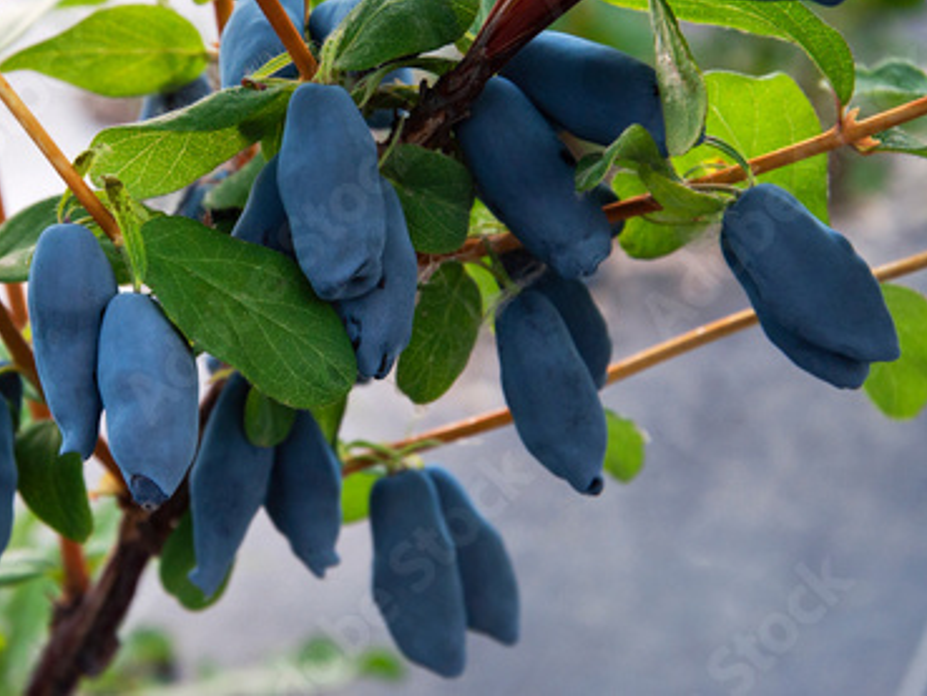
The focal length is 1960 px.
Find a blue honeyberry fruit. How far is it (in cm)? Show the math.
Pixel: (71, 327)
Endpoints: (66, 224), (74, 451)
Size in the image = sqrt((74 - 66)**2 + (451 - 224)**2) = 227 px
Physical size ~ 2.4 cm
Depth = focal length * physical size / size in the image = 1960 * 2.4 / 227 = 20.7 cm
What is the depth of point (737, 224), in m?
0.212
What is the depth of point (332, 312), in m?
0.210
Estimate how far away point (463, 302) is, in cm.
24.1
